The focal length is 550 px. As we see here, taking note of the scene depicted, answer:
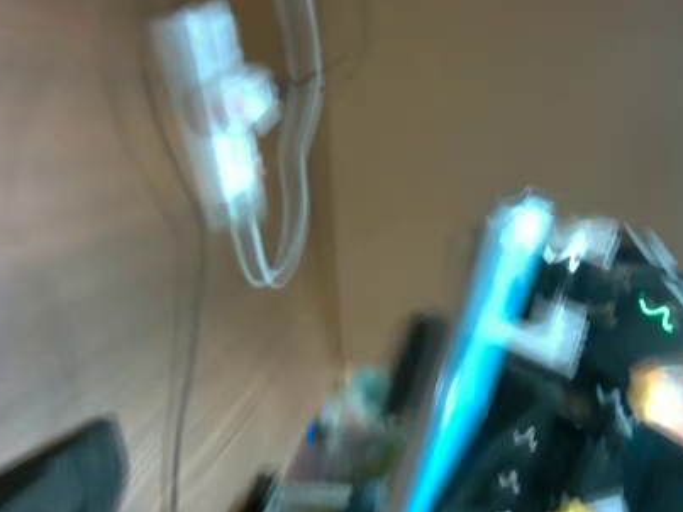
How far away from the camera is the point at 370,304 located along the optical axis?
99.7cm

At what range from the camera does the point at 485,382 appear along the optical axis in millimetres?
218

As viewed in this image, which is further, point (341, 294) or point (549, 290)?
point (341, 294)

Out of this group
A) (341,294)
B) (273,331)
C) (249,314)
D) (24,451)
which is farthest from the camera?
(341,294)

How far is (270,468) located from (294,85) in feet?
1.635

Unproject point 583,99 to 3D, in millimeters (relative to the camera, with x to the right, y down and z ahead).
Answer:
(377, -244, 826)

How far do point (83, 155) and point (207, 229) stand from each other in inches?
6.63

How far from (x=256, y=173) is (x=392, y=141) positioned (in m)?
0.382

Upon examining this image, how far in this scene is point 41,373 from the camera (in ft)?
1.081

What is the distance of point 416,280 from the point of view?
966 mm

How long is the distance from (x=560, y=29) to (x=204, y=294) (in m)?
0.666

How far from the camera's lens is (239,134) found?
531 mm

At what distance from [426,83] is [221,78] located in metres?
0.463

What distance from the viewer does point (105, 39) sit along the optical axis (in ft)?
1.259

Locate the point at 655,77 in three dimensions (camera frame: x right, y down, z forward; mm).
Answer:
(474, -270, 792)

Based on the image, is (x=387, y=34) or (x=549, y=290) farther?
(x=387, y=34)

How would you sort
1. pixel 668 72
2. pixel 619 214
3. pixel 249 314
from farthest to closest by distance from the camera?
pixel 619 214
pixel 668 72
pixel 249 314

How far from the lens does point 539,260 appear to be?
0.214 metres

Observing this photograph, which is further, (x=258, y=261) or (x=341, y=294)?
(x=341, y=294)

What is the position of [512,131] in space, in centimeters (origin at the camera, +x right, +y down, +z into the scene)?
(27.6, -20.0, 86.5)

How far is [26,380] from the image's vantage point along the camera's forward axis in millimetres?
319

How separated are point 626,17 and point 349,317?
662 millimetres

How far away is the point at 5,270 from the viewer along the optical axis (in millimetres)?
307
